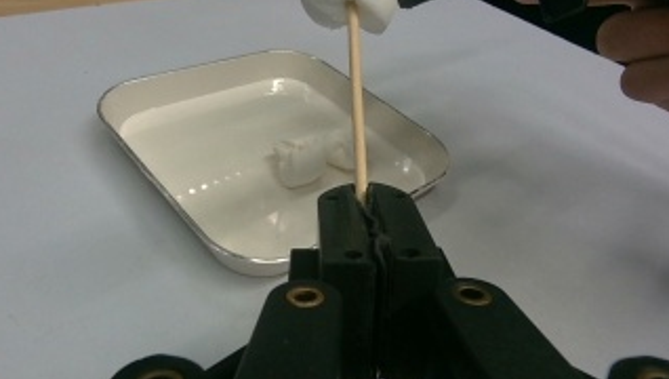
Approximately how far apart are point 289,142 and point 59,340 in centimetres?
13.9

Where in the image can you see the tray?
(190, 217)

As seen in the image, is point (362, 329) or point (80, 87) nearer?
point (362, 329)

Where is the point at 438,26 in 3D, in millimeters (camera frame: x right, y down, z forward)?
(102, -159, 458)

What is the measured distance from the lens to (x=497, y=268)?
226 millimetres

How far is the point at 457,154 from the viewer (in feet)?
0.966

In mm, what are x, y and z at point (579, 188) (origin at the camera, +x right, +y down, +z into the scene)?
(154, 0, 292)

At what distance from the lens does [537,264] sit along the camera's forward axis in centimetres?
23.4

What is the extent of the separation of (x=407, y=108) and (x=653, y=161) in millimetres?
184

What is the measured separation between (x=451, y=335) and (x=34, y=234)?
0.189 meters

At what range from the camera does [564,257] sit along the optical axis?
24.2 cm

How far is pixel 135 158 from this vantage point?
0.207 meters

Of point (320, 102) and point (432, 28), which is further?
point (432, 28)

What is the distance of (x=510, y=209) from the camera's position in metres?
0.263

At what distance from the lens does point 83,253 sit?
0.185 metres

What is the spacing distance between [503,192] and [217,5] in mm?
287

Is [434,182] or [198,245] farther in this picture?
[434,182]

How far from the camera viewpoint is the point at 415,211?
95 millimetres
